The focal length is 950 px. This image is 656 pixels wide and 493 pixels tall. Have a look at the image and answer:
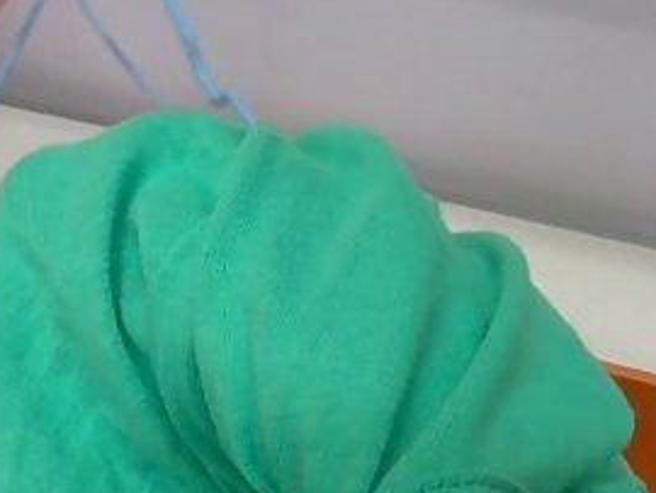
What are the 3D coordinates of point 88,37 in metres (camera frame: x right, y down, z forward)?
(-0.222, -0.191, 0.924)

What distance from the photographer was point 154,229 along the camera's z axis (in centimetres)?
13.8

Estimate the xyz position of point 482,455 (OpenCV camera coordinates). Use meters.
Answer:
(0.019, 0.025, 0.112)

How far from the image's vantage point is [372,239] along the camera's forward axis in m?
0.124

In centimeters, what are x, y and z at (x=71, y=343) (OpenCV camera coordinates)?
(-3.6, 1.4, 13.4)

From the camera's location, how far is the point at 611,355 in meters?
0.733

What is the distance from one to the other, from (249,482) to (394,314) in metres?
0.029

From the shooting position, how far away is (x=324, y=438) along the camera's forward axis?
4.30 inches

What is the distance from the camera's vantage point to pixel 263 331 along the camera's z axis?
0.117 meters

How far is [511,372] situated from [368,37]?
2.379 ft

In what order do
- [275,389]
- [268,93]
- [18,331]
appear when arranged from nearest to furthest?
1. [275,389]
2. [18,331]
3. [268,93]

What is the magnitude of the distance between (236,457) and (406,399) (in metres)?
0.022

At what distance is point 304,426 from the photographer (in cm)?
11.0

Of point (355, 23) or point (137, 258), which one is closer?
point (137, 258)

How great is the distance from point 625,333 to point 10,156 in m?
0.591

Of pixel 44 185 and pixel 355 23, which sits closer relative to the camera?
pixel 44 185

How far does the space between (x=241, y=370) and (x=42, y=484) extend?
0.116 feet

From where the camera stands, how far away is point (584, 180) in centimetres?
83.0

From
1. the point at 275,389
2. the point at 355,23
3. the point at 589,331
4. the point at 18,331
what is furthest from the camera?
the point at 355,23

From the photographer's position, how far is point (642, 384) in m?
0.497

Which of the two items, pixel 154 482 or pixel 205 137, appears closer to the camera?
pixel 154 482

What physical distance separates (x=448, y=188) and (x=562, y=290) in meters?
0.157

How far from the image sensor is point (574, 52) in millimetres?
762
